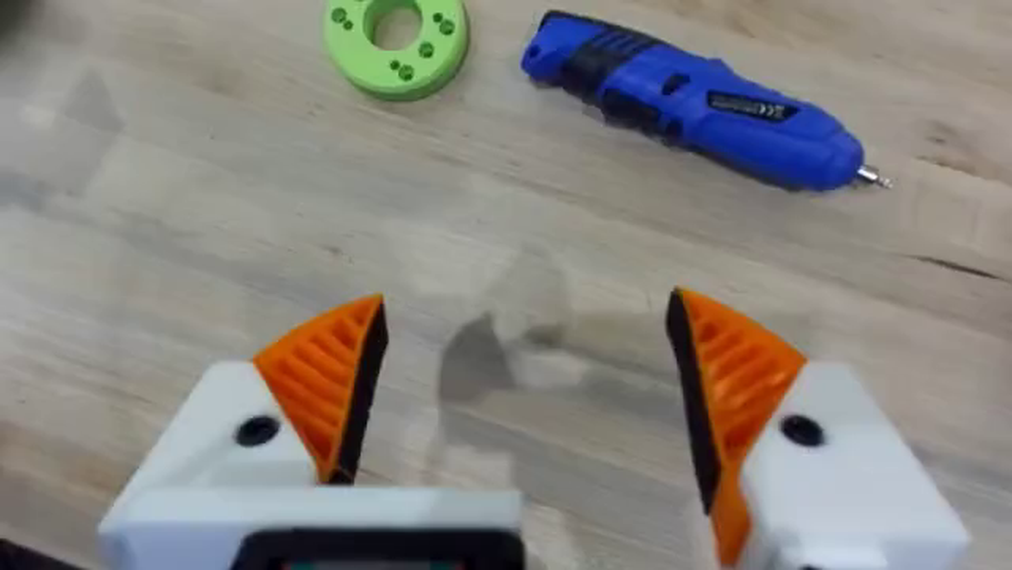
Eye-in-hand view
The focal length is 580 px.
grip width for the screwdriver seen at (x=666, y=92) (centimetres): 4.8
3D distance between the screwdriver seen at (x=666, y=92) and the green disc seen at (x=399, y=73) (centimetres): 16.2
max dimension of the screwdriver seen at (x=666, y=92) (centimetres): 22.6
